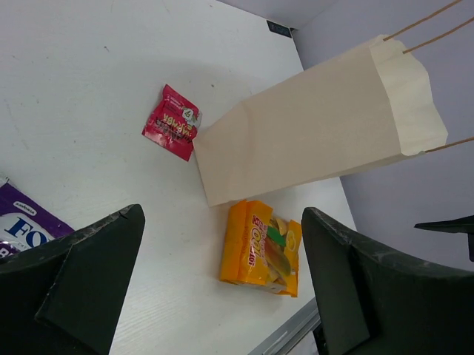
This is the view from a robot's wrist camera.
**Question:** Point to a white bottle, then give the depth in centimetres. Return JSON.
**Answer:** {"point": null, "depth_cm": null}

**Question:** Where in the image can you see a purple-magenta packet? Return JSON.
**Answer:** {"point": [22, 222]}

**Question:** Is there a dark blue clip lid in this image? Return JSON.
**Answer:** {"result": false}

